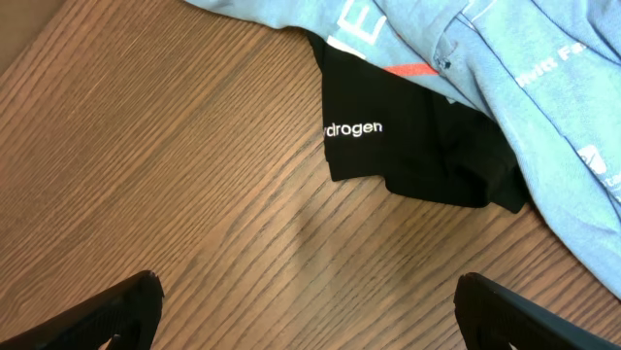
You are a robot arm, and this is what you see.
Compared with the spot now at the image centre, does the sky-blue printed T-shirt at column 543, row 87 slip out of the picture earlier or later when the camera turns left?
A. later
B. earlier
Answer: B
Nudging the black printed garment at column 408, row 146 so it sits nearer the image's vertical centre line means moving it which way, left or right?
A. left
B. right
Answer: A
